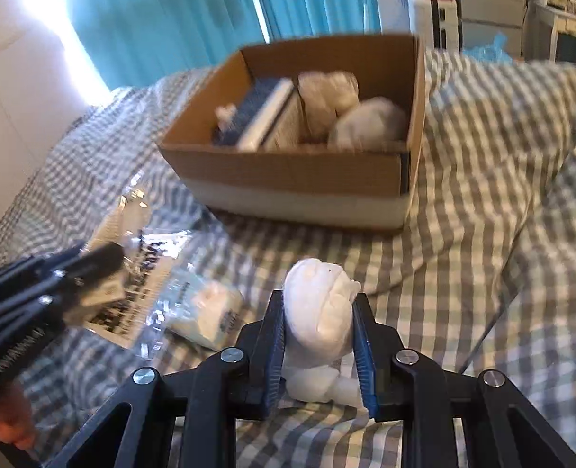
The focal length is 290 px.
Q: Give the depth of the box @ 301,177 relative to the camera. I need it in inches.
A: 8.1 in
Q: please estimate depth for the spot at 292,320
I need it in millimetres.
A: 98 mm
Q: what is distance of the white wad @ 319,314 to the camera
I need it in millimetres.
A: 94 mm
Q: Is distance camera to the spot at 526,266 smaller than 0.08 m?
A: No
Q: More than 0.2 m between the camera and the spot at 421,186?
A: Yes
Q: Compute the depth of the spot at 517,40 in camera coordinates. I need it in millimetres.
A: 1020 mm
